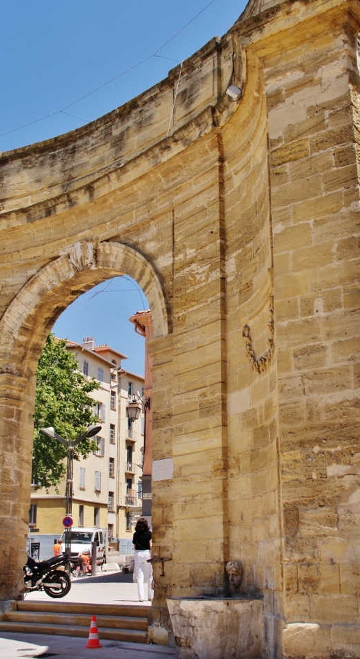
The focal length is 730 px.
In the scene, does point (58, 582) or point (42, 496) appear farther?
point (42, 496)

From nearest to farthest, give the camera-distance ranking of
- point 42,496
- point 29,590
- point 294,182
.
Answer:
1. point 294,182
2. point 29,590
3. point 42,496

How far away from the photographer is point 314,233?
5499 mm

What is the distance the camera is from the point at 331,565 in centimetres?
481

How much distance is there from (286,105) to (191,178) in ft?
7.20

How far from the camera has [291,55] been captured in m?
6.05

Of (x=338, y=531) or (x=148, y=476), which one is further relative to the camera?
(x=148, y=476)

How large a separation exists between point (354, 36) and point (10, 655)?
6256mm

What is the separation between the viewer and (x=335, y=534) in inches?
191

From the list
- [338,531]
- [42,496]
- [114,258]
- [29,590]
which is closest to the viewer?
[338,531]

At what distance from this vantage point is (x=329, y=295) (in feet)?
17.4

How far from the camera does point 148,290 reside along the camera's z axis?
8.44m

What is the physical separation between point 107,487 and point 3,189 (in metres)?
29.0

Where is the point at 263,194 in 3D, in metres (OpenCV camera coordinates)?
(0.75, -1.21, 6.49)

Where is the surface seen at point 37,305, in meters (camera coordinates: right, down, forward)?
(-1.89, -0.32, 9.73)

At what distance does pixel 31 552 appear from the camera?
18.9 meters

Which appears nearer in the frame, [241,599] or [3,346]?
[241,599]

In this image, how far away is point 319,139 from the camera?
5.69 meters

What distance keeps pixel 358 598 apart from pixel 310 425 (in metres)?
1.19

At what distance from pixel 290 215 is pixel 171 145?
2.86 meters

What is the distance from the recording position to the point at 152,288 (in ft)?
27.4

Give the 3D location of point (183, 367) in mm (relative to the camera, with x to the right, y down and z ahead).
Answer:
(41, 400, 7605)

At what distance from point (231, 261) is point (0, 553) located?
469cm
